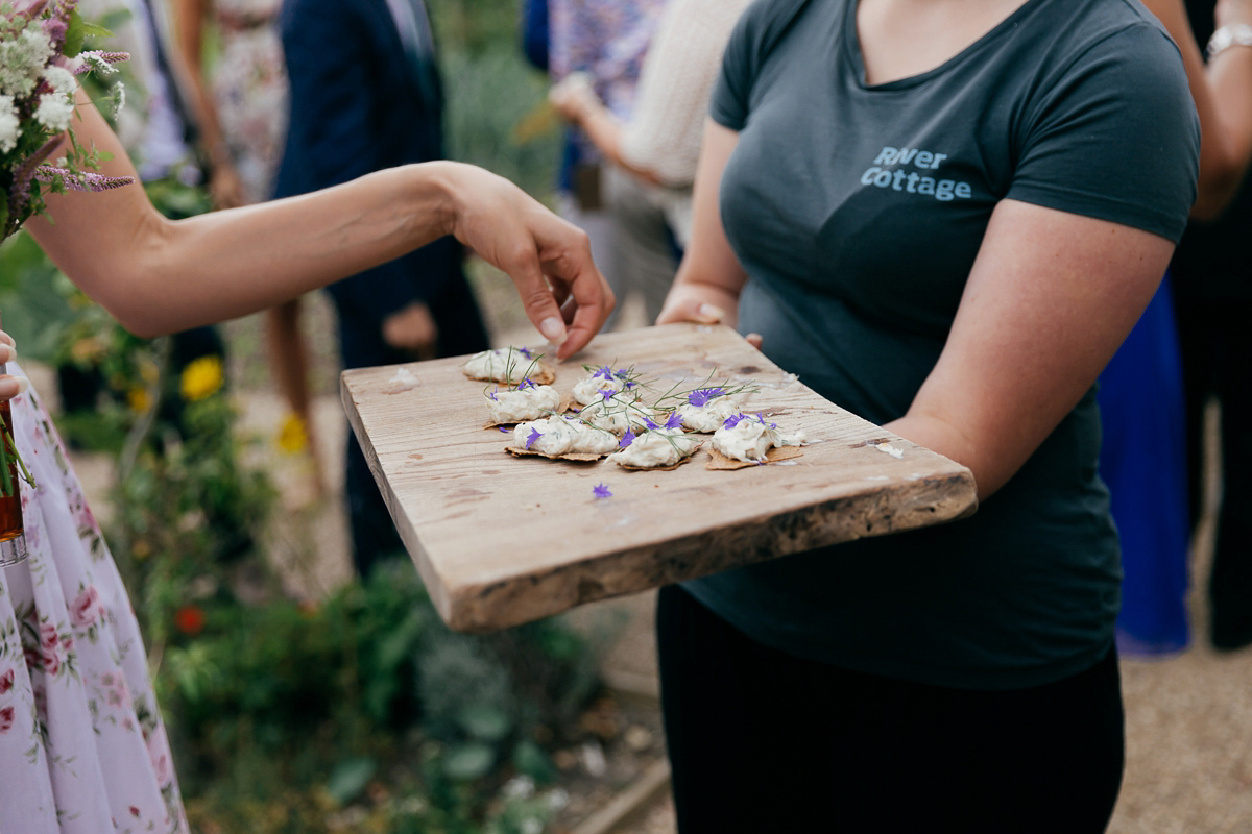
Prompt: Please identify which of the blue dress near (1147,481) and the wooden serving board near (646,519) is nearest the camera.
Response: the wooden serving board

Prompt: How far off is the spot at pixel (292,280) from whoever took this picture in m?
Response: 1.39 m

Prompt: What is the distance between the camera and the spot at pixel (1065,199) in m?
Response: 1.19 m

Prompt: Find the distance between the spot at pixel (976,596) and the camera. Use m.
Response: 1.33 m

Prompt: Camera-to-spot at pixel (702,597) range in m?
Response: 1.47 m

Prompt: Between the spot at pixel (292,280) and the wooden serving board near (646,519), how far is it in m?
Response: 0.51 m

